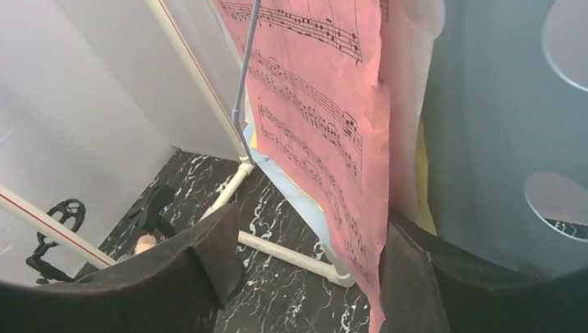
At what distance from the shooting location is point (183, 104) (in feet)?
2.916

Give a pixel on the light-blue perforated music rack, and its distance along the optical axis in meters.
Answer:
(520, 111), 0.081 meters

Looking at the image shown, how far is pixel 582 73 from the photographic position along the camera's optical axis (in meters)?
0.065

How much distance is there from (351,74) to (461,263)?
6.8cm

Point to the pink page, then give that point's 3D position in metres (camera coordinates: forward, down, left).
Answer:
(322, 102), at (0.158, -0.028, -0.013)

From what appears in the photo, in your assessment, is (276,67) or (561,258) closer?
(561,258)

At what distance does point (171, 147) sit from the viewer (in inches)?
44.99

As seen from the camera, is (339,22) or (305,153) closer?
(339,22)

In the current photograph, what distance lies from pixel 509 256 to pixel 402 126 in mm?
57

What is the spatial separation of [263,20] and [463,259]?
0.160m

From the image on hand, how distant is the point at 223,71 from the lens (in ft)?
2.415

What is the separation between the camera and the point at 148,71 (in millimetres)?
852

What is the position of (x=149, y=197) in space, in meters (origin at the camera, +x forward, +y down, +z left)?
(0.570, 0.048, 0.226)

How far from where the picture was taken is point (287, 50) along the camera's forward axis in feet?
0.583

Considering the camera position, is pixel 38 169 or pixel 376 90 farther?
pixel 38 169

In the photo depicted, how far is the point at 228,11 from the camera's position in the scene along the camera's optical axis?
241 mm

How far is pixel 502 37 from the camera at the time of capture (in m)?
0.075

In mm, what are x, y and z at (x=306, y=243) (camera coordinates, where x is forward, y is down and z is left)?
(753, 161, -27)

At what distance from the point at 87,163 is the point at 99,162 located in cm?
3.2
